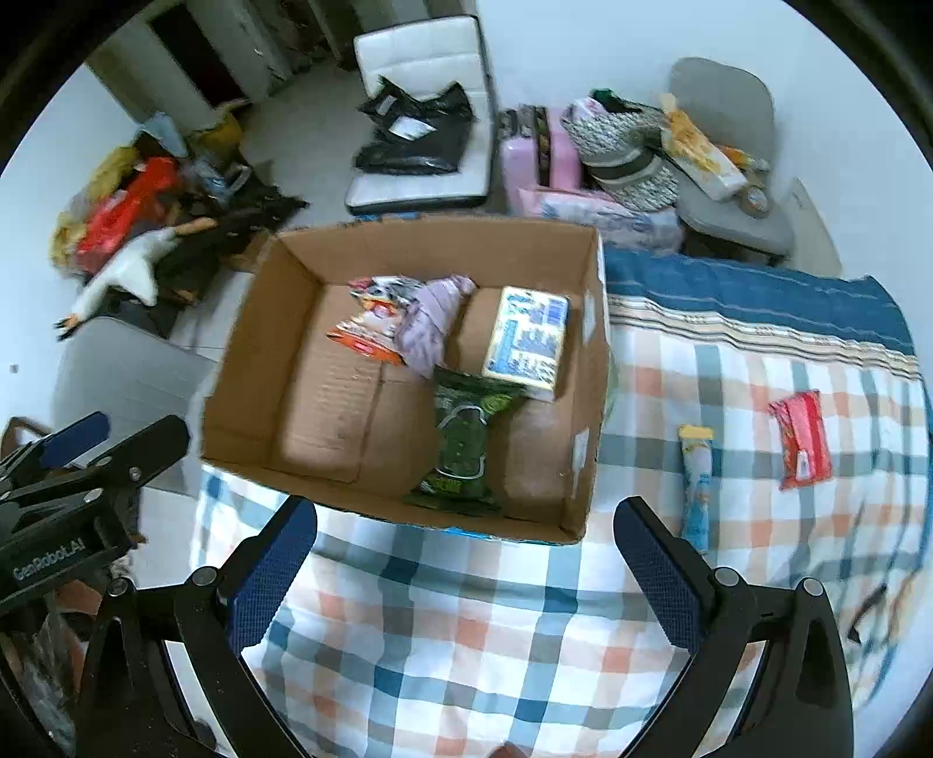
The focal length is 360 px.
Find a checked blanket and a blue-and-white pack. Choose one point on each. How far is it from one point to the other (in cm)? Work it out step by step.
Checked blanket: at (467, 630), depth ≈ 28.8 cm
Blue-and-white pack: at (528, 336), depth ≈ 31.1 cm
Difference across the image ≈ 28.0 cm
Depth difference = 31.1 - 28.8 = 2.3 cm
Total distance = √(difference across the image² + depth difference²) = √(28.0² + 2.3²) = 28.1 cm
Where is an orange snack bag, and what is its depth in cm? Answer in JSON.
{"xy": [368, 333], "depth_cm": 34.8}
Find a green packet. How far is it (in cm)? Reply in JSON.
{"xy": [464, 438], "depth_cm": 29.5}
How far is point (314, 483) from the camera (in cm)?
33.5
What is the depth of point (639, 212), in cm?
84.7
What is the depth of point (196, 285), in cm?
150.4
